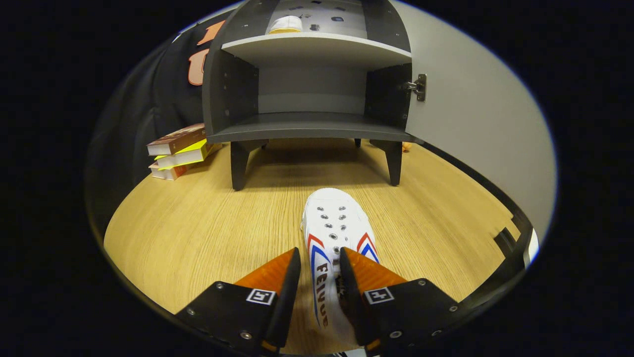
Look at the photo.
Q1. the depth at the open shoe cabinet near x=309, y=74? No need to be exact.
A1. The camera's distance to the open shoe cabinet near x=309, y=74 comes out to 336 mm.

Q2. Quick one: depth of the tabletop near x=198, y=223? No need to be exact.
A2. From the lens, the tabletop near x=198, y=223 is about 192 mm away.

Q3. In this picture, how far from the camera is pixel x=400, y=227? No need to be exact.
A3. The z-distance from the camera to pixel x=400, y=227 is 213 mm.

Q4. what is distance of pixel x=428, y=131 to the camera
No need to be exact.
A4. Pixel x=428, y=131 is at a depth of 193 mm.

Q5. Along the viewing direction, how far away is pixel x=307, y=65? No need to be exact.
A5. The range from the camera to pixel x=307, y=65 is 309 mm.

